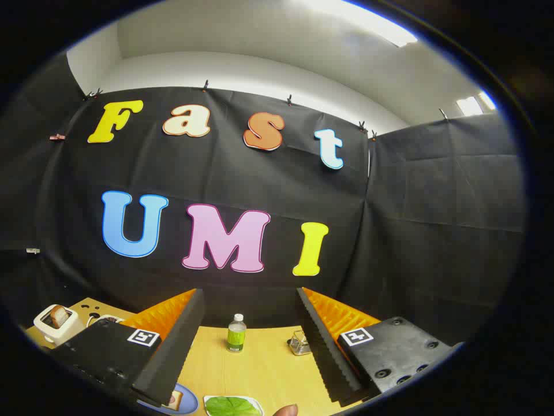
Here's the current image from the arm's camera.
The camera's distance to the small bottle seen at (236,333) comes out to 47.6 centimeters.
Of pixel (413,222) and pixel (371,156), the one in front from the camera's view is pixel (413,222).
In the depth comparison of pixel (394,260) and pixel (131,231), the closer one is pixel (131,231).
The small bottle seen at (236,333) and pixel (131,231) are 61.6 centimeters apart.
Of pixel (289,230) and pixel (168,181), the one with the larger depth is pixel (289,230).
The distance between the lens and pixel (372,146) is 118.2 centimeters.
